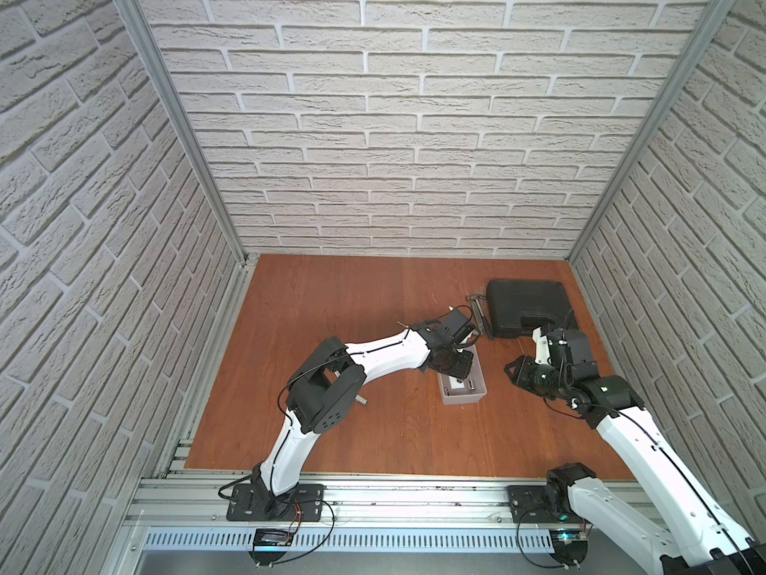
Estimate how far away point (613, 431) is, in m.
0.50
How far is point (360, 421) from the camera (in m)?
0.88
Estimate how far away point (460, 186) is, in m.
1.06
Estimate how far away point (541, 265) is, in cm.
122.5
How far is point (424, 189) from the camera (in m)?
1.07
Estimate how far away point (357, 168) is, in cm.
100.8
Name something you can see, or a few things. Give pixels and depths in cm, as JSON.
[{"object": "black plastic tool case", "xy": [510, 302], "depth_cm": 105.2}]
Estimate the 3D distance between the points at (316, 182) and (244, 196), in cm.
23.3
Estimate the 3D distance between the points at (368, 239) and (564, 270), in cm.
69.6
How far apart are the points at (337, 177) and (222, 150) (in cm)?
32.0
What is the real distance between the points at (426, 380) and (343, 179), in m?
0.63
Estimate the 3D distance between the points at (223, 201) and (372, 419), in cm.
79.6
